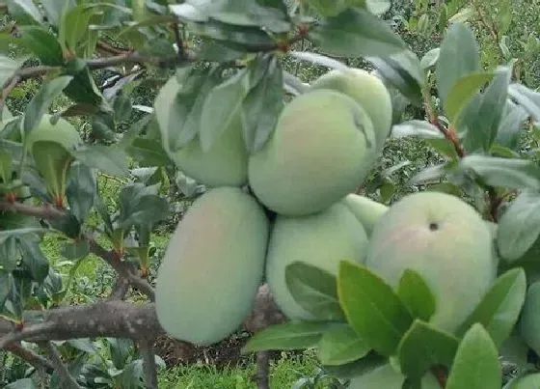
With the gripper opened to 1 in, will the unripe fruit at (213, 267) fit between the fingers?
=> No.
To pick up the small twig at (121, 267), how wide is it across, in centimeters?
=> 0.8
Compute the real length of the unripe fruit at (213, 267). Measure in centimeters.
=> 7.7
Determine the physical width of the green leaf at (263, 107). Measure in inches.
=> 0.7
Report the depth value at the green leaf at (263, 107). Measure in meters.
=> 0.644
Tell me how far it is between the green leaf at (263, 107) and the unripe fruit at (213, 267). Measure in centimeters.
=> 8.0
